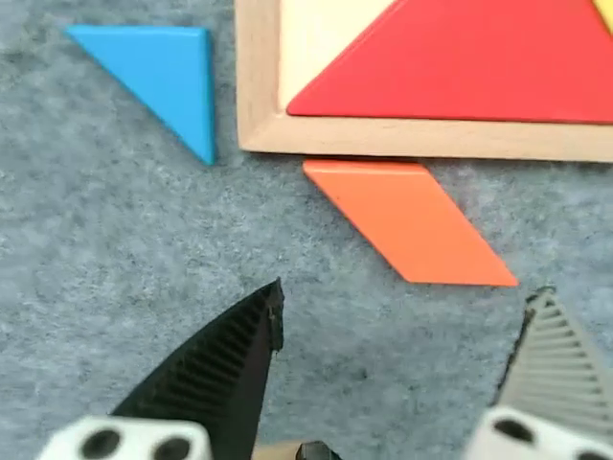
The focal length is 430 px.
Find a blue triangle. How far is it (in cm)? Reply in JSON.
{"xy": [158, 78], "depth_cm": 10.8}
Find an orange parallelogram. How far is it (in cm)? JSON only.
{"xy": [407, 220], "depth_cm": 12.3}
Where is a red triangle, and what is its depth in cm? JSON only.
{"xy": [469, 62], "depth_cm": 10.5}
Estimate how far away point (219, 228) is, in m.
0.14
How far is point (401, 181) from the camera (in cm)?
11.8
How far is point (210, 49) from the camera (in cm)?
11.1
